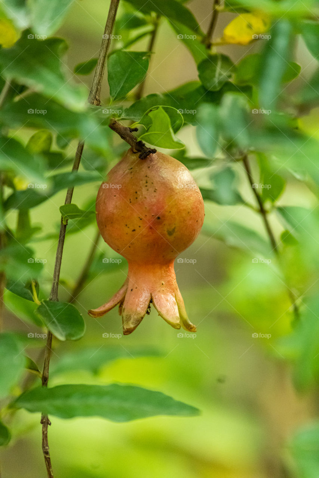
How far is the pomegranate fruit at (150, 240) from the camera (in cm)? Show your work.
Edge pixels: (137, 154), (124, 334)
True size ≈ 6.8 cm
Size in pixels = √((137 − 124)² + (334 − 154)²) = 180 px
Focal length ≈ 2050 px
Depth = focal length × true size / size in pixels = 2050 × 6.8 / 180 = 77.4 cm
